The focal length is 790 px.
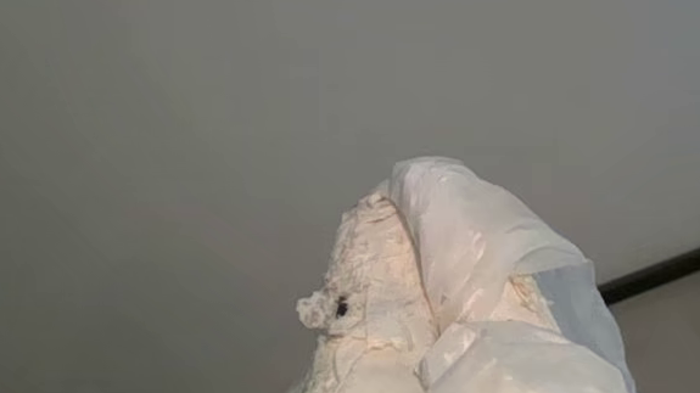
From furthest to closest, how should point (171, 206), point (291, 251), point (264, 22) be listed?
point (291, 251) → point (171, 206) → point (264, 22)

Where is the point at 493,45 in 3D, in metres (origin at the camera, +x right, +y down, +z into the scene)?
(0.155, -0.162, 0.871)

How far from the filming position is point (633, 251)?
1.191 m

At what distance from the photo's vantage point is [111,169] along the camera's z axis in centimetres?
79.8

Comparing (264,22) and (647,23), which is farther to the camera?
(647,23)

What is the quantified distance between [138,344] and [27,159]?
0.293 metres

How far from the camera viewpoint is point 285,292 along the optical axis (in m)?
0.980

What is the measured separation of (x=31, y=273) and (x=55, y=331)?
3.65 inches

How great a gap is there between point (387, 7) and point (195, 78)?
0.663 feet

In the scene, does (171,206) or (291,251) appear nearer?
(171,206)

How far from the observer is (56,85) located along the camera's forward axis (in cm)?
72.9

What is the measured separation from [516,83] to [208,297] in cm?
44.0

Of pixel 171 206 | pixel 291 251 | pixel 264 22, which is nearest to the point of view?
pixel 264 22

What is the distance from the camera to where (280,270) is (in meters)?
0.958

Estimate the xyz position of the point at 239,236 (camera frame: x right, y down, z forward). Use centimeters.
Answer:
(-12.8, 4.8, 90.3)

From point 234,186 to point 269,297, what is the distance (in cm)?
18.2

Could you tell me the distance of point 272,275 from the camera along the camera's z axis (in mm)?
958

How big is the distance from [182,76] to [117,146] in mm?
97

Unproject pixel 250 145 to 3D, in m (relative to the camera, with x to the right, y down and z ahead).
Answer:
(-0.106, -0.052, 0.837)

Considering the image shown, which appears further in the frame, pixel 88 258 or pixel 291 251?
pixel 291 251

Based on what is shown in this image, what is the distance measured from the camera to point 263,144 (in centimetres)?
84.3

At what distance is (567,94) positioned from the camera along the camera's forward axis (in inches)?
37.39

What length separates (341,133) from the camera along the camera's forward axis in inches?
34.21
